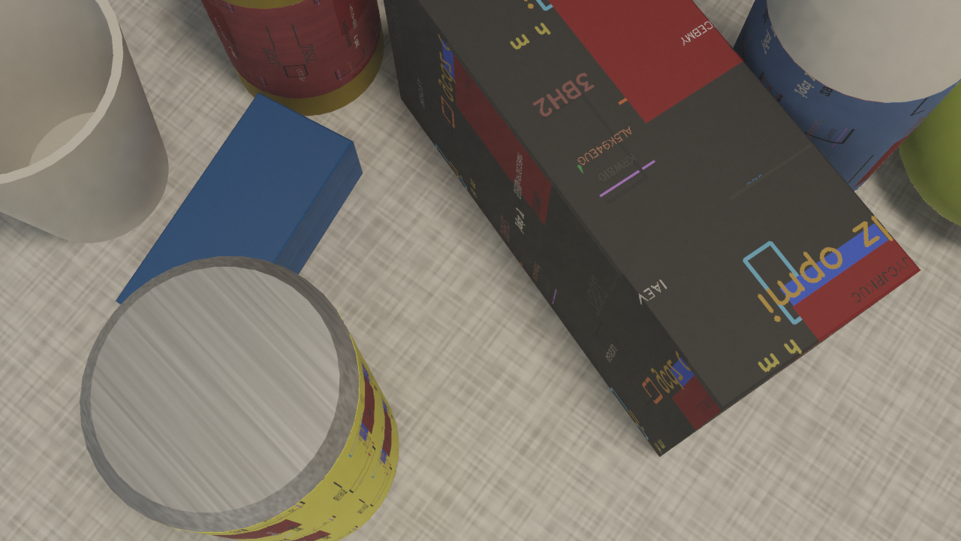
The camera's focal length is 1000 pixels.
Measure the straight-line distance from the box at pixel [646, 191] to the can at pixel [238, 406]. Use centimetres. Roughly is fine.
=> 12
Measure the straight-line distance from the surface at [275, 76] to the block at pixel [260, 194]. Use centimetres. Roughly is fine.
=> 5
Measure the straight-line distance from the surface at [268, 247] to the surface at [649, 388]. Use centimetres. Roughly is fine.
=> 14
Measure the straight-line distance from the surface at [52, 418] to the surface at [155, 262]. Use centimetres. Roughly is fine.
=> 7
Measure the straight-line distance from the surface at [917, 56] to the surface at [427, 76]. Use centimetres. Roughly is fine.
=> 15
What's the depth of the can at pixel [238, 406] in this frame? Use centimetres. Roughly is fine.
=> 23
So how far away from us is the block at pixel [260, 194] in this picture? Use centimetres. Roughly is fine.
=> 35
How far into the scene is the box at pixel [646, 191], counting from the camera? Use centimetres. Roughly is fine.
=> 27
